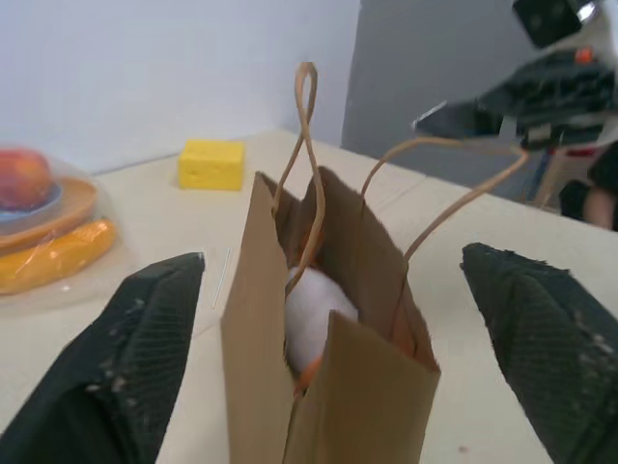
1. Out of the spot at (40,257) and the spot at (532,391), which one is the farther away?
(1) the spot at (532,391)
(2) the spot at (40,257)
(2) the spot at (40,257)
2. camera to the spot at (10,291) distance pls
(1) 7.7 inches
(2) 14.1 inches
(2) 14.1 inches
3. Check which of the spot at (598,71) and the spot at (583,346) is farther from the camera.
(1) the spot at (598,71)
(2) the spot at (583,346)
(1) the spot at (598,71)
